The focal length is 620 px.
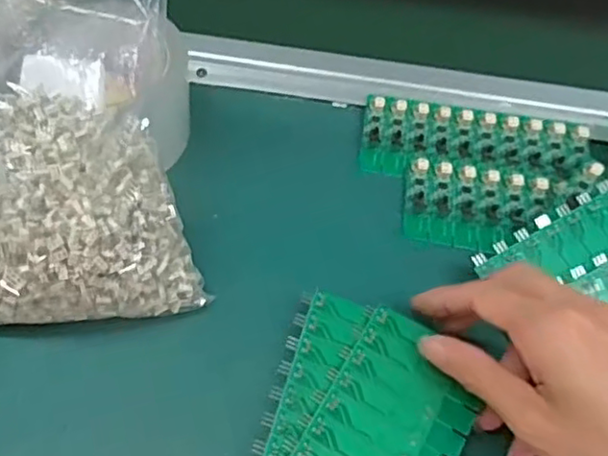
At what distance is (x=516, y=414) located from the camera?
277 mm

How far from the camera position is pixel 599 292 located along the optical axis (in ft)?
1.172

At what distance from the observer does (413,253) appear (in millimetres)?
379

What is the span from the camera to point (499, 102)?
0.454 meters

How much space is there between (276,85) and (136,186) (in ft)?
0.567

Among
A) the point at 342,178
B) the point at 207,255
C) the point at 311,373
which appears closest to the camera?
the point at 311,373

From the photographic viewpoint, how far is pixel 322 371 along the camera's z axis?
1.034 ft

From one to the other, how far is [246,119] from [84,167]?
15.4cm

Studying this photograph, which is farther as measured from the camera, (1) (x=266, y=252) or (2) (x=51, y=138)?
(1) (x=266, y=252)

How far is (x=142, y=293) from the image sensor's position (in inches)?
12.10

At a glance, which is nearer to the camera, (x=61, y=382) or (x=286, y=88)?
(x=61, y=382)

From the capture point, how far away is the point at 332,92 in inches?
17.37

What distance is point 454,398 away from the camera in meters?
0.317

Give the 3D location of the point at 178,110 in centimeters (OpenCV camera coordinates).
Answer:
(-7.7, -7.1, 36.9)

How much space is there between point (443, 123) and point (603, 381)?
0.216m

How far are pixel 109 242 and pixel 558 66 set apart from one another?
0.387 meters

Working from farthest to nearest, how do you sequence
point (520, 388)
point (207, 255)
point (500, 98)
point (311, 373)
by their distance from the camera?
point (500, 98) > point (207, 255) > point (311, 373) > point (520, 388)

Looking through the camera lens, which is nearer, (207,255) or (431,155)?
(207,255)

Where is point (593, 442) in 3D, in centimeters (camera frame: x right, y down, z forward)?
(10.3, 7.9, 25.4)

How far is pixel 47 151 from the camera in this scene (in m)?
0.284

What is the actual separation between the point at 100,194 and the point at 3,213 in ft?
0.152

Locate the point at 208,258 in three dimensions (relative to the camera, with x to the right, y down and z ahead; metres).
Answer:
(-0.057, 0.018, 0.358)

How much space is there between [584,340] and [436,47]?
36.4 centimetres
